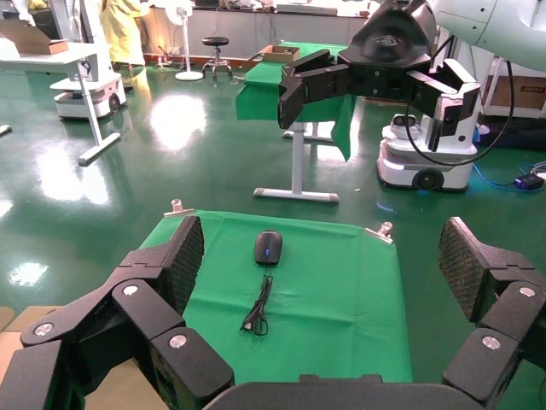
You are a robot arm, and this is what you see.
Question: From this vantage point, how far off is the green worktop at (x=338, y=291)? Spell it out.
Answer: seventy-four centimetres

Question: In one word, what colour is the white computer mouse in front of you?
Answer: Black

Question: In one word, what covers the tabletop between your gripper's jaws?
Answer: Cloth

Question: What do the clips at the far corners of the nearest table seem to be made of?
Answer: They seem to be made of shiny metal.

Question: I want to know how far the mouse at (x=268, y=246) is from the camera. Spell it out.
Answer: eighty-two centimetres

